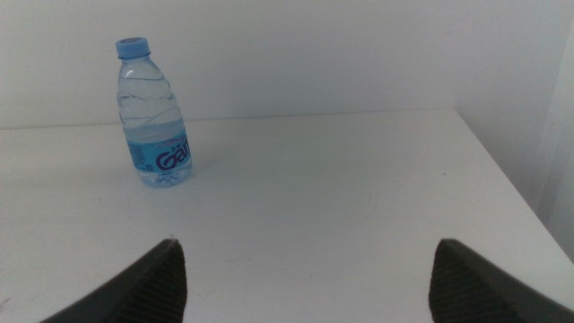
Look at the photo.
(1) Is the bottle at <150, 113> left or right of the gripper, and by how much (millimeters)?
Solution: Something like 156 millimeters to the left.
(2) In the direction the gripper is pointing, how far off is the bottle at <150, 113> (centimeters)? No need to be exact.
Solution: 33 centimeters along the approach axis.
